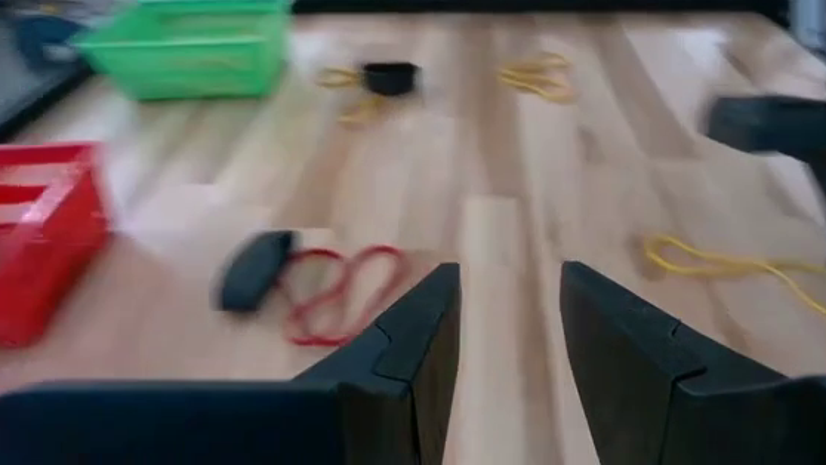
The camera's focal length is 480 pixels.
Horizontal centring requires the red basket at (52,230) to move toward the right.
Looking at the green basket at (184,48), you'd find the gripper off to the right in this shot.
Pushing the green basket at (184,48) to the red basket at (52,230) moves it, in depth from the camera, closer
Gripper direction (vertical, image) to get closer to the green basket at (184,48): up.
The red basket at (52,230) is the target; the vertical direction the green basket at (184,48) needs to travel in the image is down.
